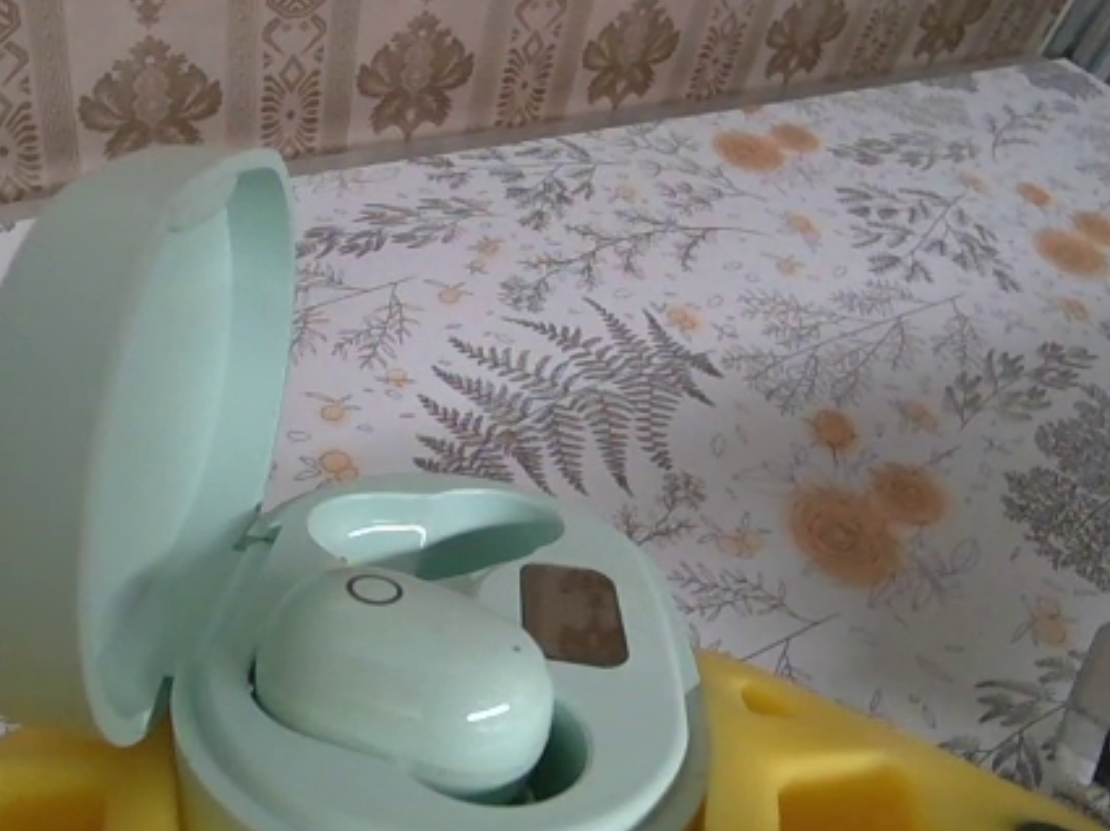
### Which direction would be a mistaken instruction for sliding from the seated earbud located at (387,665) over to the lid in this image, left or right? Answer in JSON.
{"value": "right"}

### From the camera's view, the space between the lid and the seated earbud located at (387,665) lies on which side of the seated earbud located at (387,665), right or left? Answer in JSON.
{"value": "left"}

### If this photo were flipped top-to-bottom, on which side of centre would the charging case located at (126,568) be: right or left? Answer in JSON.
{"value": "left"}

